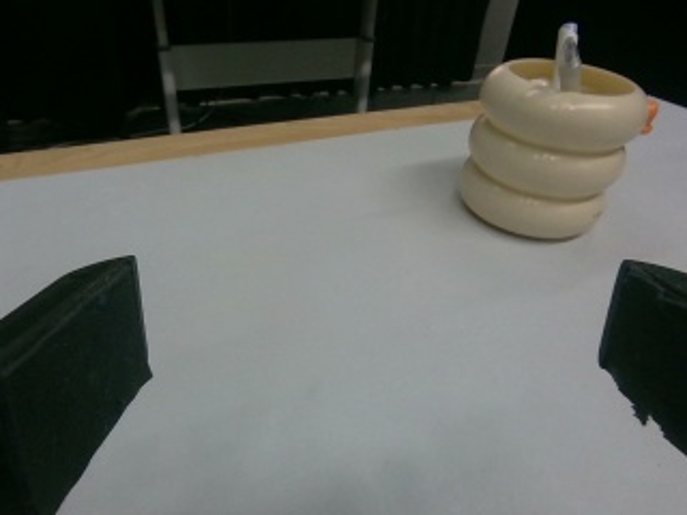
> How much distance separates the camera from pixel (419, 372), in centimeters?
22.4
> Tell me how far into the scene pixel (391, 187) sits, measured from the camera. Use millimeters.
371
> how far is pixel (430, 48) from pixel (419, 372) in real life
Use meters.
2.557
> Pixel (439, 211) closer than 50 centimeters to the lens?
yes
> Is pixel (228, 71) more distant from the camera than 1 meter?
yes
